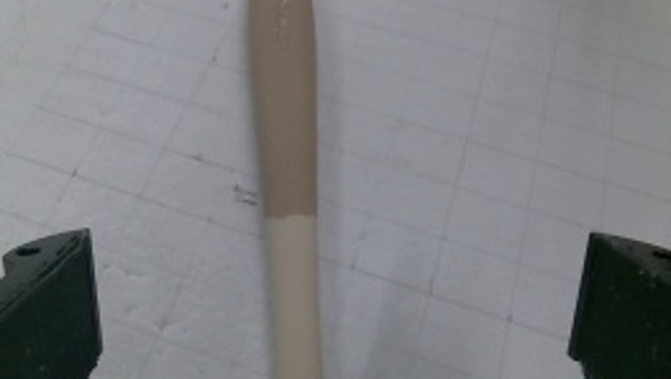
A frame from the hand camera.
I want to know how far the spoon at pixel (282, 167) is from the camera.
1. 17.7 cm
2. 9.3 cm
1. 17.7 cm
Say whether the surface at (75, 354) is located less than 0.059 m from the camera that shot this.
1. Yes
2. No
2. No
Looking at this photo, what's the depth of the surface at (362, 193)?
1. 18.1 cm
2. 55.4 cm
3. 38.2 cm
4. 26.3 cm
1. 18.1 cm
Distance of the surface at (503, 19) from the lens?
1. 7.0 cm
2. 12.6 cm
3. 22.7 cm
3. 22.7 cm
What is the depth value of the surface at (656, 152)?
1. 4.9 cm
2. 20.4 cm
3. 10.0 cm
2. 20.4 cm
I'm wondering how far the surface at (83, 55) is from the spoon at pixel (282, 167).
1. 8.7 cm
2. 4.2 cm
1. 8.7 cm
